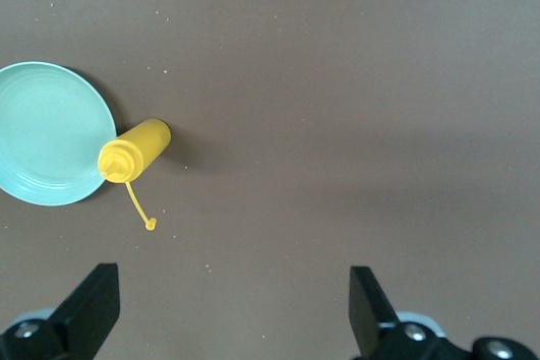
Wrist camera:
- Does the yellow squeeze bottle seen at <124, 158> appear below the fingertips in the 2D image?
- no
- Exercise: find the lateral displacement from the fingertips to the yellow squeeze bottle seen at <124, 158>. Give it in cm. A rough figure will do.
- 13 cm left
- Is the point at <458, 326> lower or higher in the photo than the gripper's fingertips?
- lower
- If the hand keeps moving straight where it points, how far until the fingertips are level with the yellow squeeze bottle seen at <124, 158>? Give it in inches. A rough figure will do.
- 10 in
